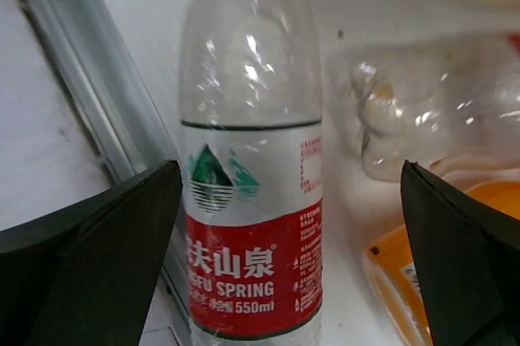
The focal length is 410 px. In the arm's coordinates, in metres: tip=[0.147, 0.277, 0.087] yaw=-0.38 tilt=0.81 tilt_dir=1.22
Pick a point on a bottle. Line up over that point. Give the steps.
Bottle: at (476, 102)
Going straight down, the gripper lands at: (292, 164)
Offset right in the image ≈ 0.074 m
Offset up in the image ≈ 0.025 m
Image right, in the arm's axes = (cos(yaw), sin(yaw)) = (cos(-0.38), sin(-0.38)) = (0.929, -0.371)
Image up, in the arm's axes = (-sin(yaw), cos(yaw)) = (0.371, 0.929)
Move = offset right * image right + offset up * image up = 0.074 * (0.929, -0.371) + 0.025 * (0.371, 0.929) = (0.078, -0.004) m
Goal = tip + move = (0.147, 0.277) + (0.078, -0.004) = (0.225, 0.273) m
Length of the move = sqrt(0.078^2 + (-0.004)^2) = 0.078 m
Lined up already (within 0.02 m)? 0.078 >= 0.02, so no
